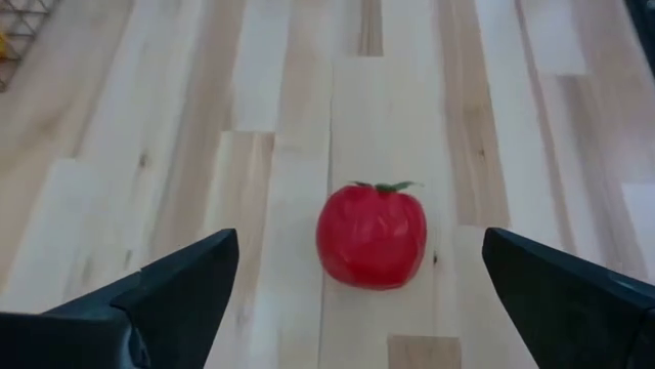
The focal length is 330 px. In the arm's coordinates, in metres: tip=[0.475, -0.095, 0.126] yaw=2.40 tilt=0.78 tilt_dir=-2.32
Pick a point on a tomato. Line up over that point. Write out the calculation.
Tomato: at (372, 232)
Going straight down, the gripper lands at: (348, 285)
Gap right in the image ≈ 0.011 m
Gap up in the image ≈ 0.022 m
Image right, in the arm's axes = (cos(yaw), sin(yaw)) = (cos(2.40), sin(2.40)) = (-0.737, 0.675)
Image up, in the arm's axes = (-sin(yaw), cos(yaw)) = (-0.675, -0.737)
Move = gap right * image right + gap up * image up = 0.011 * (-0.737, 0.675) + 0.022 * (-0.675, -0.737) = (-0.023, -0.009) m
New position = tip + move = (0.475, -0.095) + (-0.023, -0.009) = (0.452, -0.104) m
Distance to move = sqrt((-0.023)^2 + (-0.009)^2) = 0.025 m
Lined up before moving (within 0.02 m)? 0.025 >= 0.02, so no
